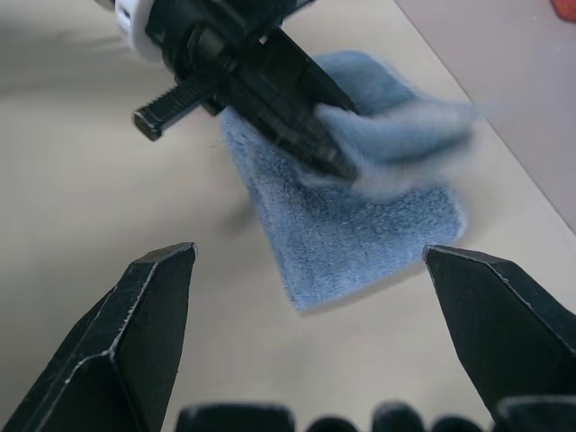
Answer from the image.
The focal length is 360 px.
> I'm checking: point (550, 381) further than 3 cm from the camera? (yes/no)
Yes.
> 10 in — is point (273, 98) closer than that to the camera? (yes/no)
Yes.
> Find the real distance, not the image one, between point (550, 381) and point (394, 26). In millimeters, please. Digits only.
336
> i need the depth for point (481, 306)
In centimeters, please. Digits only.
7.7
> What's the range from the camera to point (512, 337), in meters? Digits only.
0.068
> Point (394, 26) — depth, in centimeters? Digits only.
32.3
